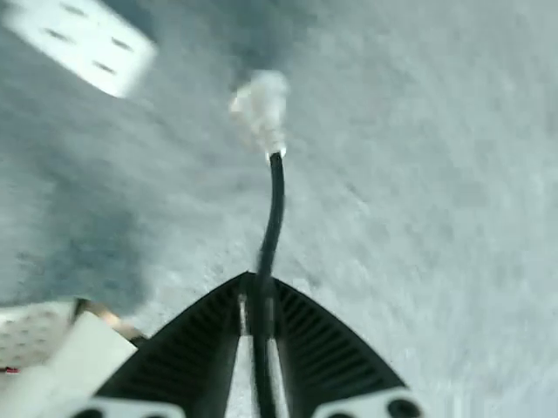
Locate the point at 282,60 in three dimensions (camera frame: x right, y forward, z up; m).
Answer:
(-0.004, 0.194, 0.073)

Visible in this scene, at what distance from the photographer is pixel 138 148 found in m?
0.20

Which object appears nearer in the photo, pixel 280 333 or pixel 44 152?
pixel 280 333

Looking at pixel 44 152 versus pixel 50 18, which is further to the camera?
pixel 44 152

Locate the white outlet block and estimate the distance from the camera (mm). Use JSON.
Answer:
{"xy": [83, 42], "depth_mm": 164}

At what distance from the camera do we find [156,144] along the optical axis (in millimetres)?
200

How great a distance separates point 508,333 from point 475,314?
1.31 inches

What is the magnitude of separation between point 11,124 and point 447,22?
22.0 centimetres

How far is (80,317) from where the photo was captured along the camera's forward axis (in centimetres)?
22.0

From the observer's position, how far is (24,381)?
21.8 centimetres

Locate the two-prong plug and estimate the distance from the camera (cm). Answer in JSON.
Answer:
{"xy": [260, 104], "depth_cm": 19.9}

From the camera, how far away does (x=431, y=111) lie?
0.21 meters

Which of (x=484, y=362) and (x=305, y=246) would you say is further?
(x=484, y=362)

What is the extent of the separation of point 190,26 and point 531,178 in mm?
209

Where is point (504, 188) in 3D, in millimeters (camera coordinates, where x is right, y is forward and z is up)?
(128, 236, 13)

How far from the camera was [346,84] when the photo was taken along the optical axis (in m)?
0.20

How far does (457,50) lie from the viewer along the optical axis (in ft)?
0.67

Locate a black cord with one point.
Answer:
[276, 205]

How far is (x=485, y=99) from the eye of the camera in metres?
0.22

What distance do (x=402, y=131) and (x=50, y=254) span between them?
0.20 metres
